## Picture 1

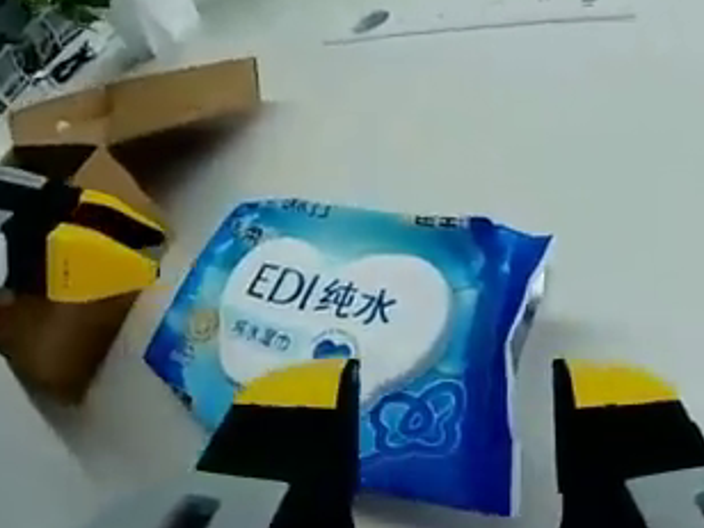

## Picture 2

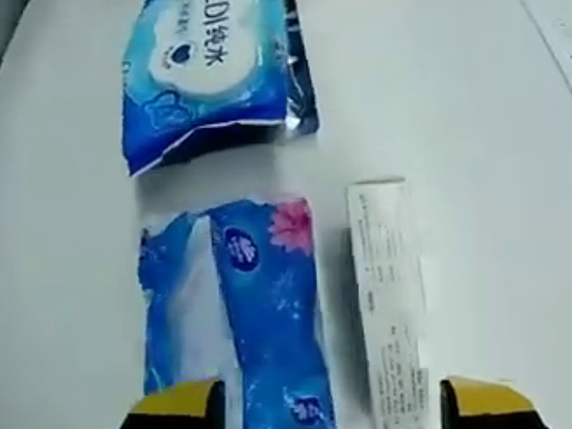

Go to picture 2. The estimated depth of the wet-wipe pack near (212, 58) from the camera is 21.4 cm.
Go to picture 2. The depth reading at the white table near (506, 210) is 20.7 cm.
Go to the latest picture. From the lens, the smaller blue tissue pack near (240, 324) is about 15.5 cm away.
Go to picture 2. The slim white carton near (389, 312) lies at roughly 14.2 cm from the camera.
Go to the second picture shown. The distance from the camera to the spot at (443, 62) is 24.3 cm.
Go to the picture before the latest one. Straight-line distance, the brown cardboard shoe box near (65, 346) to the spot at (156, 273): 15.2 cm.
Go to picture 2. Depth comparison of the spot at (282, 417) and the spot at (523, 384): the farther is the spot at (523, 384).
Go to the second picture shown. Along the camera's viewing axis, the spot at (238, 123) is 19.8 cm out.
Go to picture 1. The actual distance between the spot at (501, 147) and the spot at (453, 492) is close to 19.4 cm.
